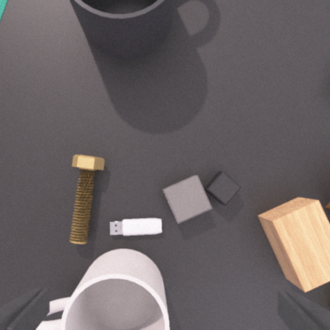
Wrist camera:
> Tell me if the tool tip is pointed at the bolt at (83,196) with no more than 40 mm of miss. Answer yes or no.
No
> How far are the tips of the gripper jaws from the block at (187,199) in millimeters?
Roughly 158 mm
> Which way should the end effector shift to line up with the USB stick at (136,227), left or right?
Left
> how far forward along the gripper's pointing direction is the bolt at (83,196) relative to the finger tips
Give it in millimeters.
Roughly 152 mm
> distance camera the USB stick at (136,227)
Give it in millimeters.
Roughly 309 mm
